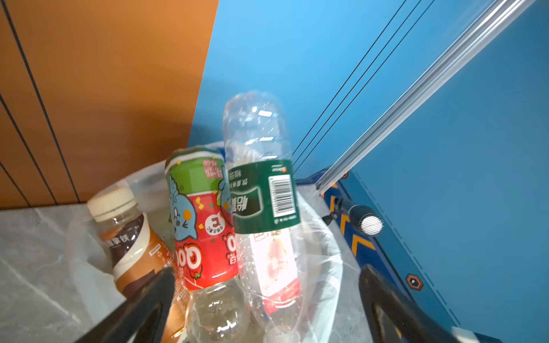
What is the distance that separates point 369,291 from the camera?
0.087m

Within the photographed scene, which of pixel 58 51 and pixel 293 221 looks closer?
pixel 293 221

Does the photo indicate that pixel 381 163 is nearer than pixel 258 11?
No

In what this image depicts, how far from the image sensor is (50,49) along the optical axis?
23.1 cm

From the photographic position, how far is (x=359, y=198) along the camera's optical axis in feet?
2.421

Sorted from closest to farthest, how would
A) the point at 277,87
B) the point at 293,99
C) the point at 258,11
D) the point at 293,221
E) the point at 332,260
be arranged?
the point at 293,221, the point at 332,260, the point at 258,11, the point at 277,87, the point at 293,99

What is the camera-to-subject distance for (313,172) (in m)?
0.780

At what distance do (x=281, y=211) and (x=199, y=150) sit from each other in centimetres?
10.4

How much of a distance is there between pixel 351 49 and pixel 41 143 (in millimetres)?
571

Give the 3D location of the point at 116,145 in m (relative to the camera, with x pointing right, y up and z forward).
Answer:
(-0.284, 0.039, 0.363)

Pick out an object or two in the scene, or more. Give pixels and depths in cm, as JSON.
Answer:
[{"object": "cream cap", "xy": [113, 204], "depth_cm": 17.1}, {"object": "red-and-green labelled bottle", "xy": [201, 223], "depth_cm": 17.7}, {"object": "dark green label", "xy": [258, 197], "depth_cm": 16.0}]

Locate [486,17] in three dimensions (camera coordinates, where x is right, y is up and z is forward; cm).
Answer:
(49.4, 31.7, 43.6)

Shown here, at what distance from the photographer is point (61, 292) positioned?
0.335 metres

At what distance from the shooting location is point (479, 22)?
0.444 meters

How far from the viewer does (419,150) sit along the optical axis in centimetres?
58.0

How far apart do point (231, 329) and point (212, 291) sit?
0.037 meters

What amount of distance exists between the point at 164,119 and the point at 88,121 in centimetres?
10.9

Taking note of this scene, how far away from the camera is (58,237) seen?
1.227 feet
